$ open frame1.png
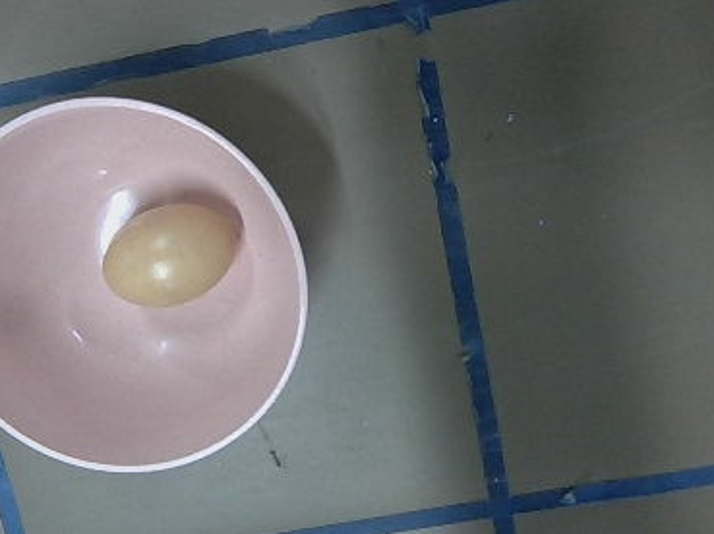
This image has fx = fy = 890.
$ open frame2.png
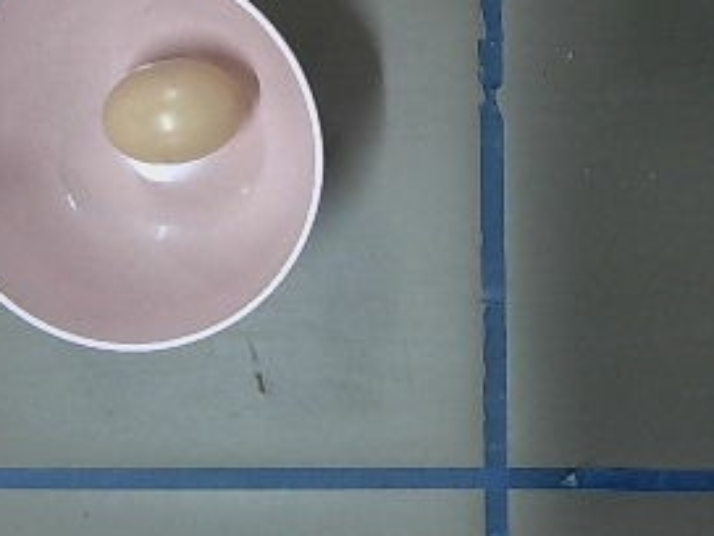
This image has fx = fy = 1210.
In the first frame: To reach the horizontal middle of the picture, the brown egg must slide right.
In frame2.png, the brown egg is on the left.
